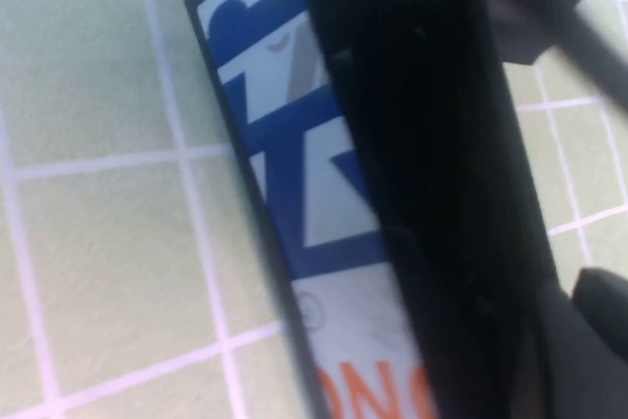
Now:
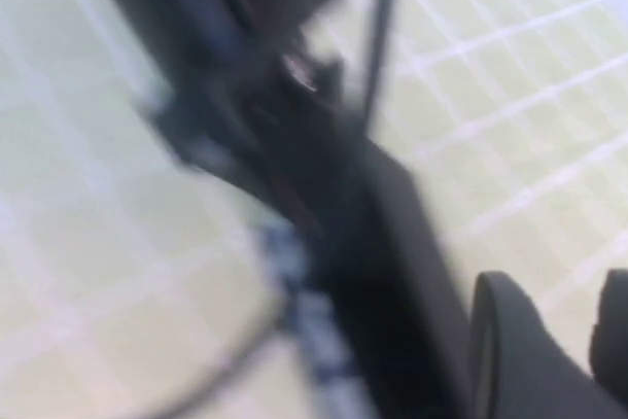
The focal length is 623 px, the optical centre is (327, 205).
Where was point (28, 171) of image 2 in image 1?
out of view
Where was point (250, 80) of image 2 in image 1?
moved
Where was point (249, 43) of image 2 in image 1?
moved
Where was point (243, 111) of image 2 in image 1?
moved
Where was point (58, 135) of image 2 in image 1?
out of view
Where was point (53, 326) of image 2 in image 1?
out of view
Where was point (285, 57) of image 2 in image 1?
moved
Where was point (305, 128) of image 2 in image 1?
moved
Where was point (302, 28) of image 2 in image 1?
moved
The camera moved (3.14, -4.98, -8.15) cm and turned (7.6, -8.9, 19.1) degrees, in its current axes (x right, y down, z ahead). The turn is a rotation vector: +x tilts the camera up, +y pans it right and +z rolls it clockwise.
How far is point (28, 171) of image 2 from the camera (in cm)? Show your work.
Same point in image 1: out of view, so can't triangulate
Depth by eye: about 25.4 cm
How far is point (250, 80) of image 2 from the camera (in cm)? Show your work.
Same point in image 1: it moved, so can't triangulate
Depth by eye: about 18.9 cm
